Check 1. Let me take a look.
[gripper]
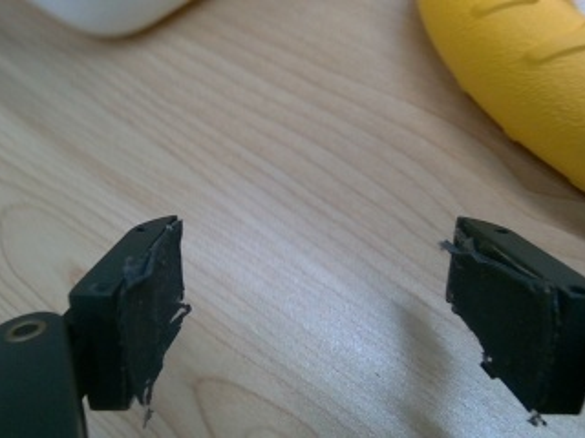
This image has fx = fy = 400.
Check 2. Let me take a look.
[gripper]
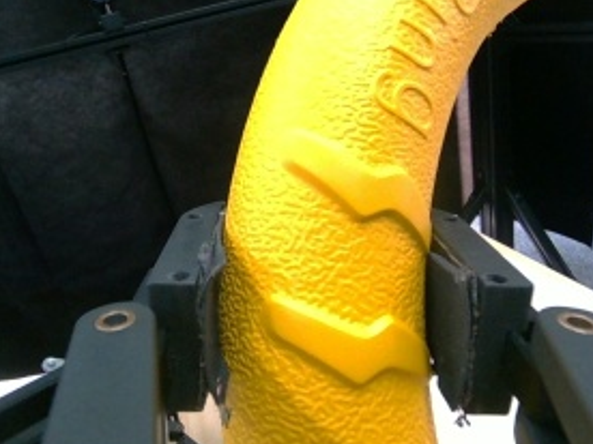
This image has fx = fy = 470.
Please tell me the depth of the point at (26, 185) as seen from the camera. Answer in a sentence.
It's about 45.4 inches away.
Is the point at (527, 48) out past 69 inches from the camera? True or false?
False
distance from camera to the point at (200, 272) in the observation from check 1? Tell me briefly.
5.1 inches or so.
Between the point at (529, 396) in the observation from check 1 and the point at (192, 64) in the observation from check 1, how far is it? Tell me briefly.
Somewhere around 6.9 inches.
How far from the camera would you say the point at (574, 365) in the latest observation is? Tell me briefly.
Roughly 2.5 inches.
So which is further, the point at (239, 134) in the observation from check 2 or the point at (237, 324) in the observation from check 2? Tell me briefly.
the point at (239, 134) in the observation from check 2
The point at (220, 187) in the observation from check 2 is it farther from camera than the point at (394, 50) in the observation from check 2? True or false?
True
